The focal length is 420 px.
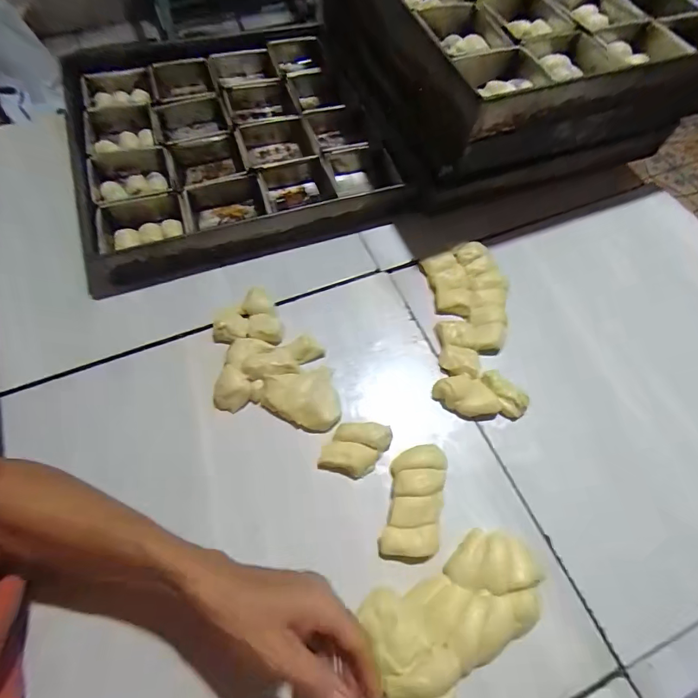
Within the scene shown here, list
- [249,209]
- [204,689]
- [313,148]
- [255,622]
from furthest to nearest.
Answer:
[313,148] > [249,209] > [204,689] > [255,622]

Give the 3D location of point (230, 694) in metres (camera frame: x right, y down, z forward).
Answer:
(-0.104, 0.303, 0.366)

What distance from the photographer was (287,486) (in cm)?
72.6

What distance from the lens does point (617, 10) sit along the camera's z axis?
56.6cm

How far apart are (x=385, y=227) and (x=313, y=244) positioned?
0.366 ft

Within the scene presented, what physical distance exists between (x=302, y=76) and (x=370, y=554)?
0.842 meters

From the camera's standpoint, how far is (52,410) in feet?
2.143

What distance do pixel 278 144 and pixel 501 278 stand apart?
16.63 inches

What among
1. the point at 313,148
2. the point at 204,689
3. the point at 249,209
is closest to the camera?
the point at 204,689

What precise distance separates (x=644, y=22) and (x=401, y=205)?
40.4 centimetres

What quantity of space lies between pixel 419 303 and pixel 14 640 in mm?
535

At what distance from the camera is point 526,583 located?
0.391m

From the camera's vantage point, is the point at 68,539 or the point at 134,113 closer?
the point at 68,539

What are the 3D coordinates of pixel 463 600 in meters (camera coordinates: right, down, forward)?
(0.108, 0.236, 0.391)

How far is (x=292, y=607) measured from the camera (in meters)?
0.303

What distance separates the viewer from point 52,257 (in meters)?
0.856

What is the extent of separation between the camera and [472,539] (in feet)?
1.356

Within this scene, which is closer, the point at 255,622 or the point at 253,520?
the point at 255,622

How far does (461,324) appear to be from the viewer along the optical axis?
1.787 feet

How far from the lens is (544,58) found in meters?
0.558

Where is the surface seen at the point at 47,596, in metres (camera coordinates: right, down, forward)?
(-0.279, 0.229, 0.386)

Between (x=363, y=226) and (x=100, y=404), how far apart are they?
1.654 ft
